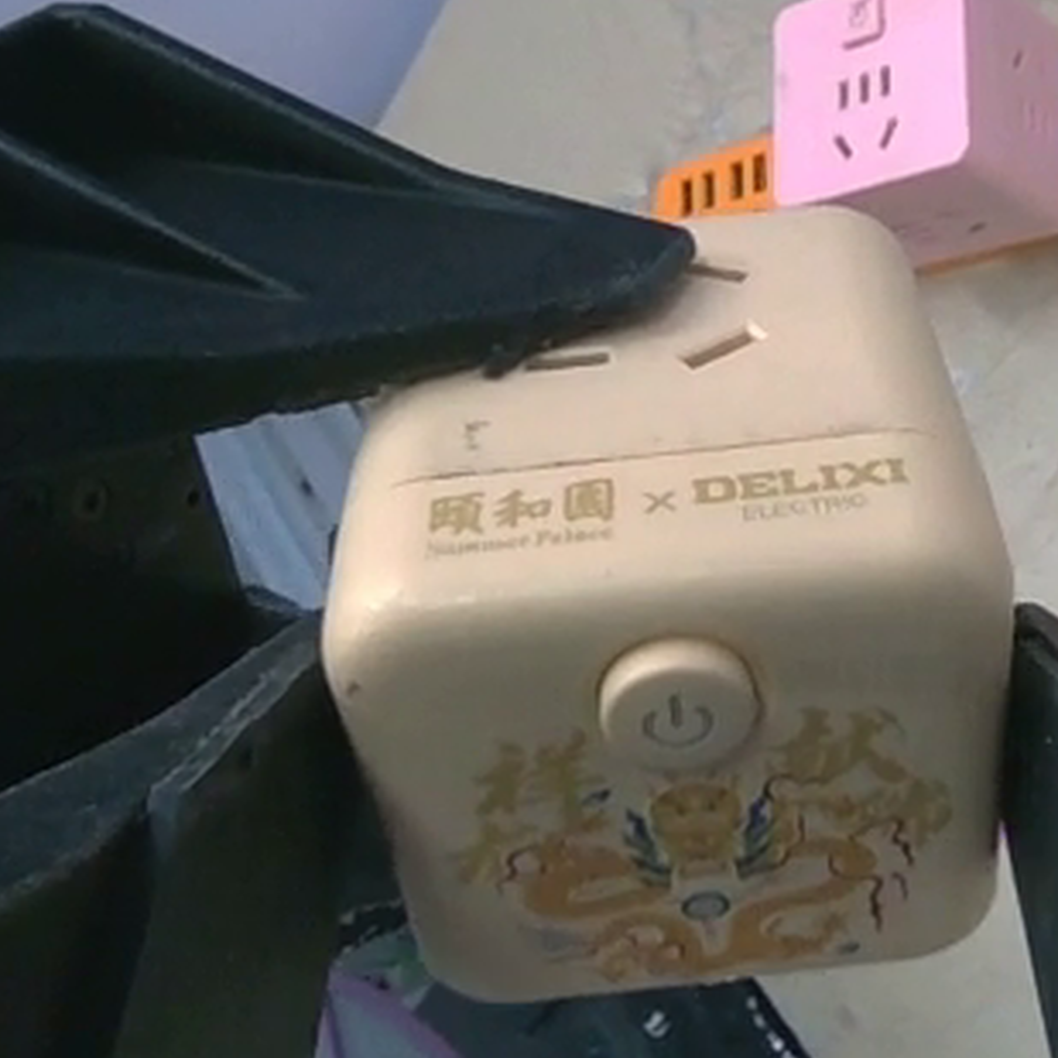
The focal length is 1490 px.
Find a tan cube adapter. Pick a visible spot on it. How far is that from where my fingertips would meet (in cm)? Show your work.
Where the fingertips would meet: at (679, 630), depth: about 14.8 cm
Tan cube adapter: at (665, 645), depth: about 11.3 cm
Forward = object depth - fingertip depth = 11.3 - 14.8 = -3.5 cm
Right of the fingertips: about -0.1 cm
Down from the fingertips: about -0.5 cm
Distance = sqrt(forward^2 + right^2 + down^2) = sqrt((-3.5)^2 + (-0.1)^2 + (-0.5)^2) = 3.5 cm
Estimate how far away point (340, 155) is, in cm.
15.6
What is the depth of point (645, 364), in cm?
13.3
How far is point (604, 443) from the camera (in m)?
0.124
